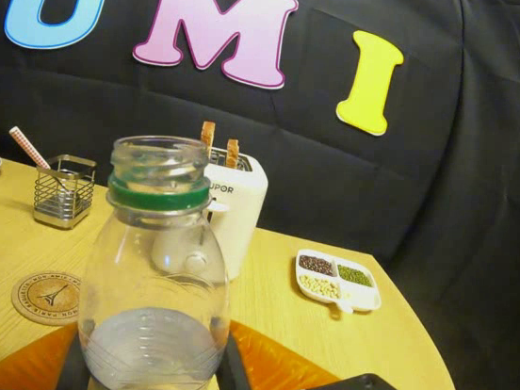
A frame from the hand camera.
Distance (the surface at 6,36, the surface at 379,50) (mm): 967
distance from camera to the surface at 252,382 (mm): 90
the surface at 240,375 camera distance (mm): 94
